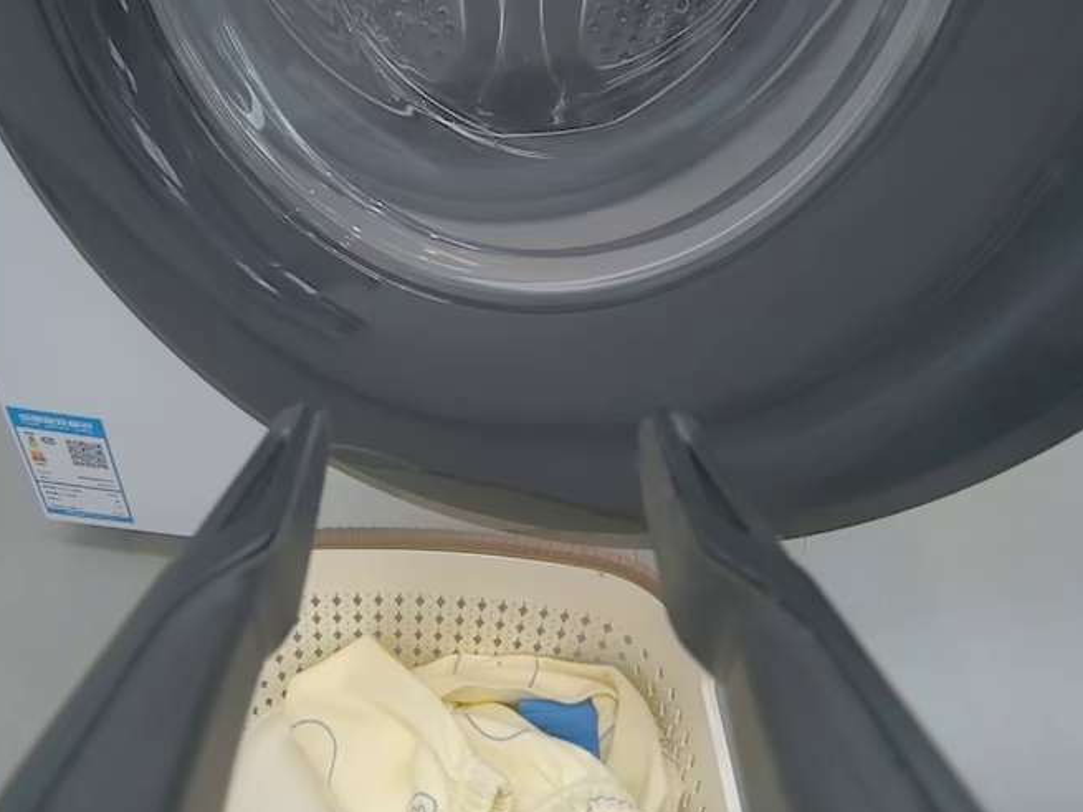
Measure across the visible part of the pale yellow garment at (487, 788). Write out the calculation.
Actual size: about 18.3 cm
Edge pixels: (314, 769), (674, 809)
Size in pixels = sqrt((674 - 314)^2 + (809 - 769)^2) = 362 px
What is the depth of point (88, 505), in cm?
56.1
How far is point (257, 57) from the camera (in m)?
0.378
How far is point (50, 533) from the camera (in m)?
0.599
